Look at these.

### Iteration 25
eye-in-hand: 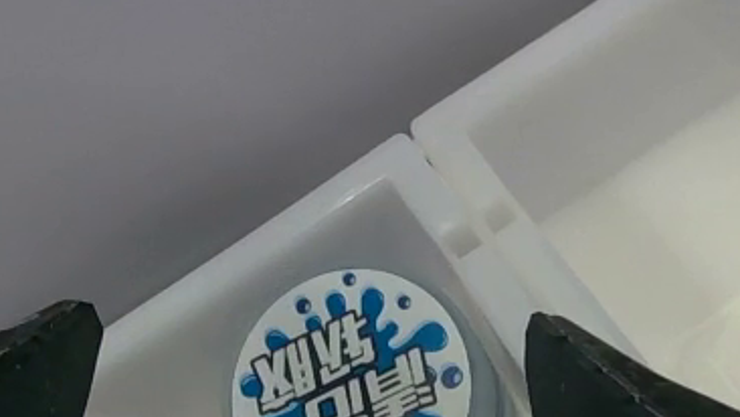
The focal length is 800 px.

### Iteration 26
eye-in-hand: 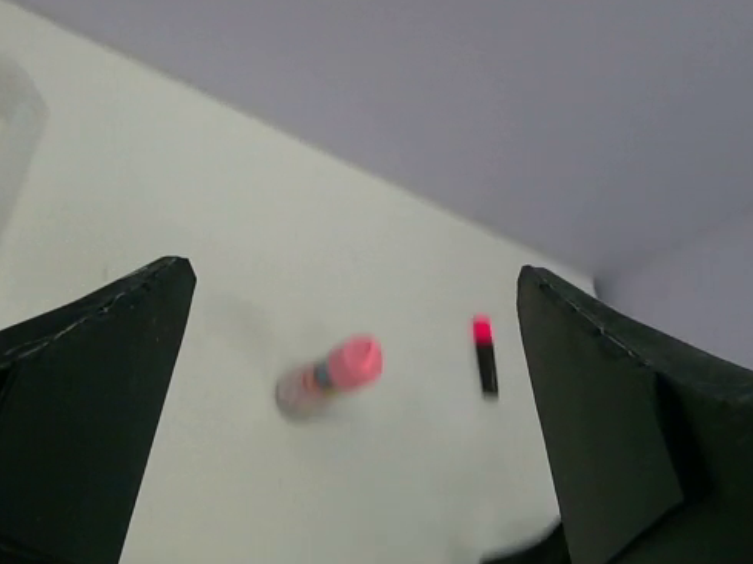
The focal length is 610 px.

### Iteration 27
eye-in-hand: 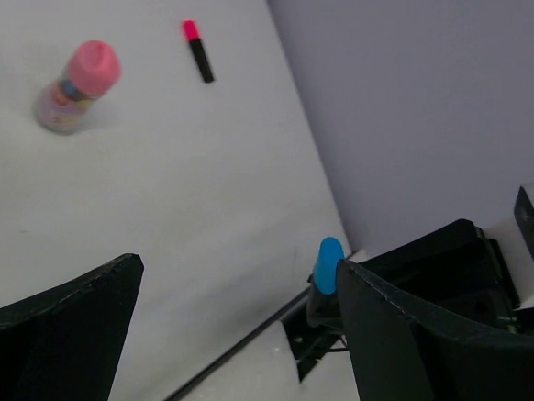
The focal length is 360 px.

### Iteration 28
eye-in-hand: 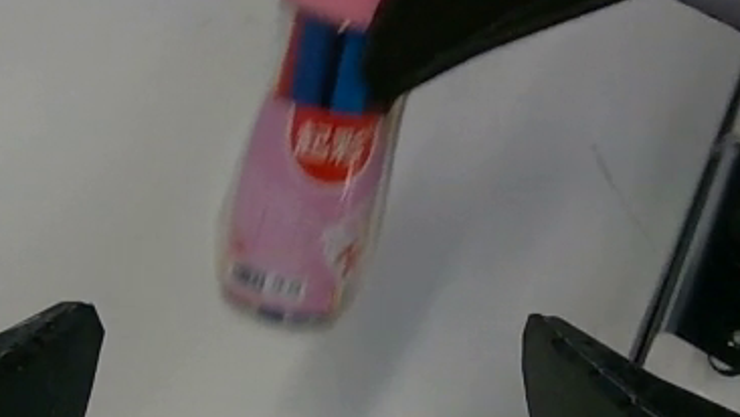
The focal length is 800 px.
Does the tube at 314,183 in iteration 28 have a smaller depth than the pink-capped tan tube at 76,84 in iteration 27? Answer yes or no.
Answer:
yes
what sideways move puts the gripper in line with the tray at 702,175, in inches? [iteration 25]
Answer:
4.8 to the right
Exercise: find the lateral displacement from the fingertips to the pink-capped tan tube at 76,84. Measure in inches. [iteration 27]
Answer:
6.4 to the left
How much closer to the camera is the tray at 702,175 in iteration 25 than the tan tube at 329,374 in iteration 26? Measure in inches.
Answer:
10.8
